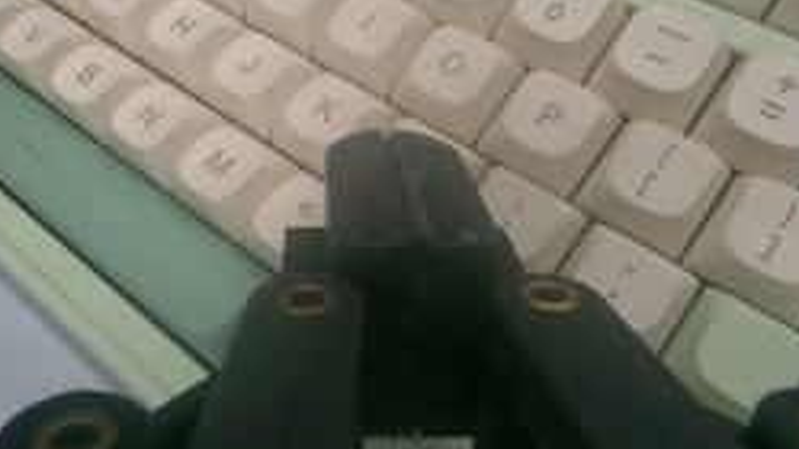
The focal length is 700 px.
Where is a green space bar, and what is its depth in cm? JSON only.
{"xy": [139, 238], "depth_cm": 12.2}
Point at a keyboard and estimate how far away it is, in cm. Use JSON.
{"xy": [104, 1], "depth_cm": 14.6}
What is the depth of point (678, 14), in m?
0.11
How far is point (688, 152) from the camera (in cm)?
10.5
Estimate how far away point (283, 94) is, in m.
0.13
